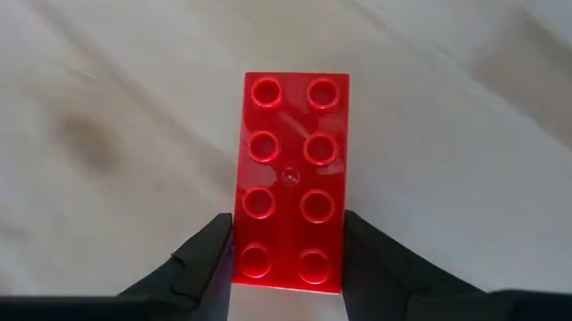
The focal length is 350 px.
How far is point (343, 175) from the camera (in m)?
0.09
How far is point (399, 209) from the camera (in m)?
0.12
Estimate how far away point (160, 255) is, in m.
0.13
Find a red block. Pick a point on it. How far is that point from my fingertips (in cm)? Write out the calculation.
Where the fingertips would meet: pixel (284, 231), depth ~ 11.0 cm
Red block: pixel (289, 209), depth ~ 9.3 cm
Forward = object depth - fingertip depth = 9.3 - 11.0 = -1.7 cm
Right of the fingertips ~ 0.0 cm
Down from the fingertips ~ -0.9 cm
Straight-line distance = sqrt(forward**2 + right**2 + down**2) = sqrt((-1.7)**2 + 0.0**2 + (-0.9)**2) = 1.9 cm
